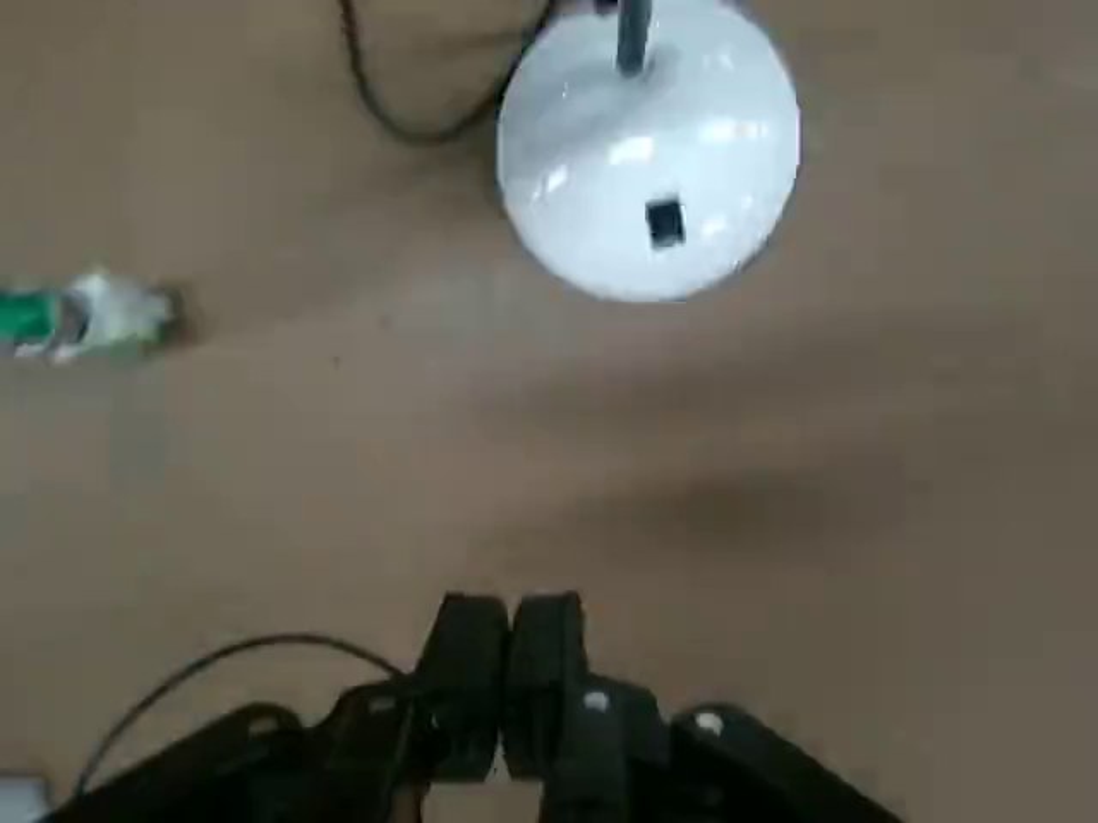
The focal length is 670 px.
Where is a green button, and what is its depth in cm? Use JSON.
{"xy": [24, 316], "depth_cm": 27.3}
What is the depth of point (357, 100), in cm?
32.0
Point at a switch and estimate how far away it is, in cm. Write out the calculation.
Position in the image: (663, 222)
Edge pixels: (661, 200), (670, 246)
Span in pixels = √((670 - 661)² + (246 - 200)²) = 47 px
Real span ≈ 2.0 cm
Depth = focal length · real span / span in pixels = 670 · 2.0 / 47 = 28.5 cm
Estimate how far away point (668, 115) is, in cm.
29.2
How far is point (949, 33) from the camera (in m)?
0.291
